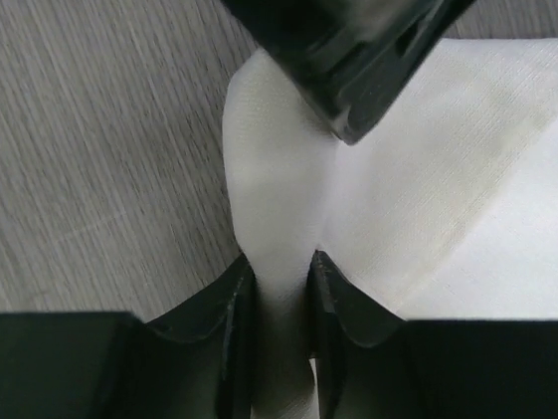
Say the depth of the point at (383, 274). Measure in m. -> 0.159
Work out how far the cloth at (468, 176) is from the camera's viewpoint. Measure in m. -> 0.164
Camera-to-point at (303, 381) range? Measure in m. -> 0.128
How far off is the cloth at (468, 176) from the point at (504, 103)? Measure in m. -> 0.036
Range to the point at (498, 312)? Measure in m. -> 0.166
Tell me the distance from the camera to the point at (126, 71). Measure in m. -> 0.146
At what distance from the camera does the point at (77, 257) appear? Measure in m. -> 0.145
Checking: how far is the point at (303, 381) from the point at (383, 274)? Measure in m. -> 0.056
